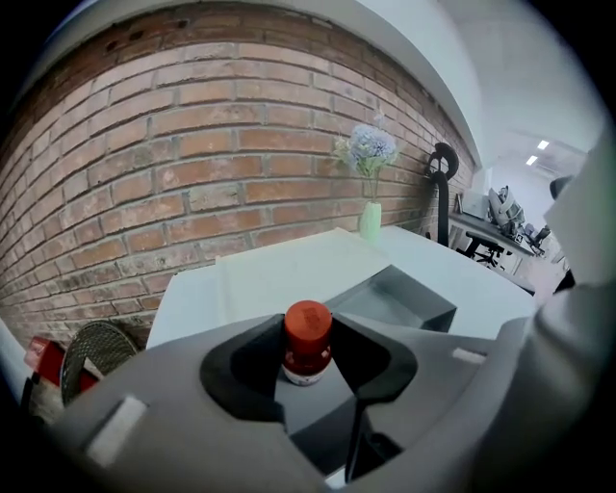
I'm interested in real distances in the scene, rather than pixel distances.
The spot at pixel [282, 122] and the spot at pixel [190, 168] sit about 8.8 in from each other.
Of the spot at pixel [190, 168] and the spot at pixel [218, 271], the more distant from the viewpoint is the spot at pixel [190, 168].
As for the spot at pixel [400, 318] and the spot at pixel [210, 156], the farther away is the spot at pixel [210, 156].
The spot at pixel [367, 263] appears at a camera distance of 8.3 in.
